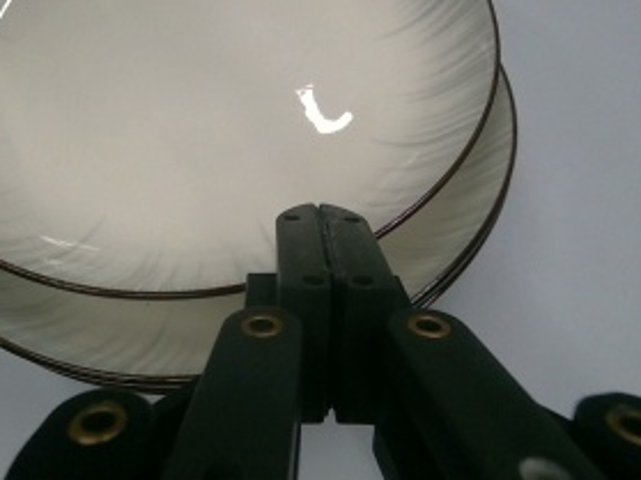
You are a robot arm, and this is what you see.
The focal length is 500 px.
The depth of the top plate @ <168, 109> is 18.9 cm.
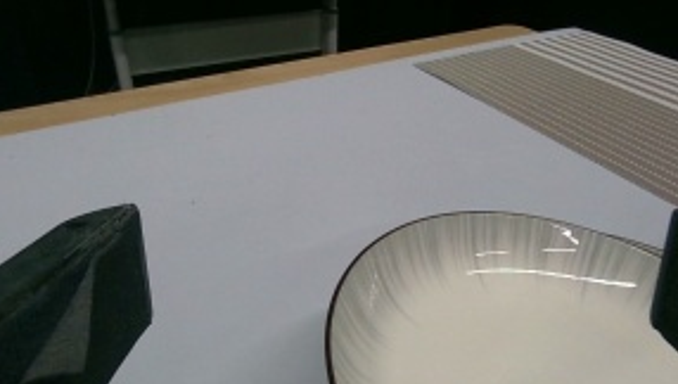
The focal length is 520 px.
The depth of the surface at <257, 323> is 24.9 cm.
